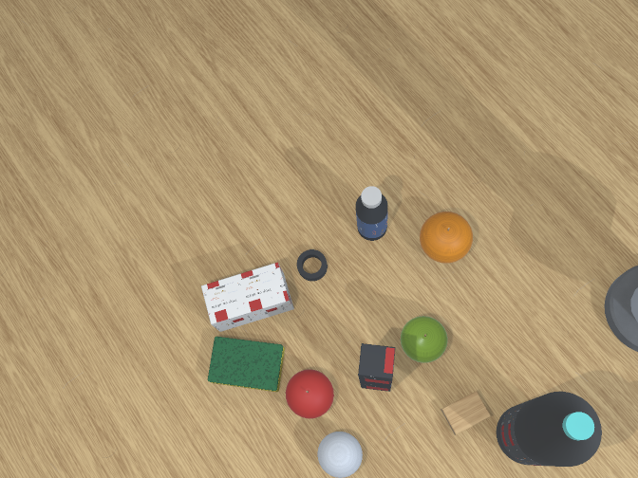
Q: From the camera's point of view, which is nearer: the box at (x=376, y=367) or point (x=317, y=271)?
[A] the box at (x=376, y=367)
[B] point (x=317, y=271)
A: A
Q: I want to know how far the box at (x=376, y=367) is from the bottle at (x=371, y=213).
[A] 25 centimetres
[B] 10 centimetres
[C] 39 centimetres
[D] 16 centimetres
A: A
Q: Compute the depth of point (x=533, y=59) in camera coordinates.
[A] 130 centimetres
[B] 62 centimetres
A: A
